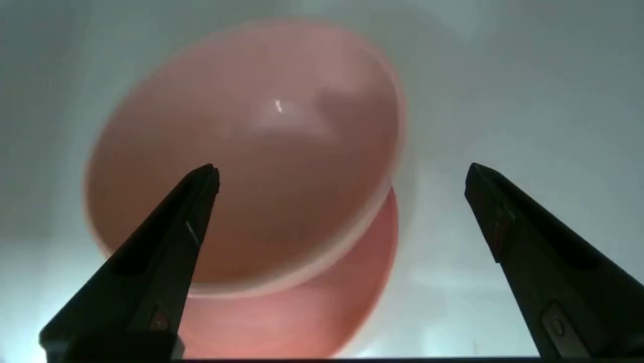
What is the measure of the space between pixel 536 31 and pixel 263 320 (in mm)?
261

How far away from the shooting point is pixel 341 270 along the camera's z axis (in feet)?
0.55

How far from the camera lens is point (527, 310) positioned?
8.8 cm

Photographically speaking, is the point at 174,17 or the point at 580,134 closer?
the point at 580,134

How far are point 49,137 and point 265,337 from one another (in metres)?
0.26

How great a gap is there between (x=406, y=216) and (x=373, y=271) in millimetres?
40

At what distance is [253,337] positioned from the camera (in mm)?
164

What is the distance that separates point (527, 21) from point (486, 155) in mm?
122

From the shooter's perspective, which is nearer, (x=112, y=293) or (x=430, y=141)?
(x=112, y=293)

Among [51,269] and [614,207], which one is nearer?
[614,207]

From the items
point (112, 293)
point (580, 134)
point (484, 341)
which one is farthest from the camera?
point (580, 134)

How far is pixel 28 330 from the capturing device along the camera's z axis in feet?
0.65

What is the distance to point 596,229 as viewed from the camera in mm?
162

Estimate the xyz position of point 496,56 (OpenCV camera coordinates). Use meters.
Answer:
(0.121, -0.087, 0.228)

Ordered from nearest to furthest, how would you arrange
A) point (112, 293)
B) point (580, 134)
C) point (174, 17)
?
point (112, 293)
point (580, 134)
point (174, 17)

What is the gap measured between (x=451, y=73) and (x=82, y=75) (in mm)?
332

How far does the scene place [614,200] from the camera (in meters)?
0.17

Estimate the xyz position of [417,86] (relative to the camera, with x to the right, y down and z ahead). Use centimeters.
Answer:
(6.7, -6.7, 23.1)

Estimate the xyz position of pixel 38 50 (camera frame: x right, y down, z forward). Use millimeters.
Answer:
(-295, -137, 341)

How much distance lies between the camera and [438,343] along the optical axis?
15.3 cm

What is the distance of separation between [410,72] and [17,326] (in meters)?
0.30

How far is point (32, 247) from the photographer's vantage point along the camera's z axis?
0.23 metres

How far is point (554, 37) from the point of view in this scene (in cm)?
22.5
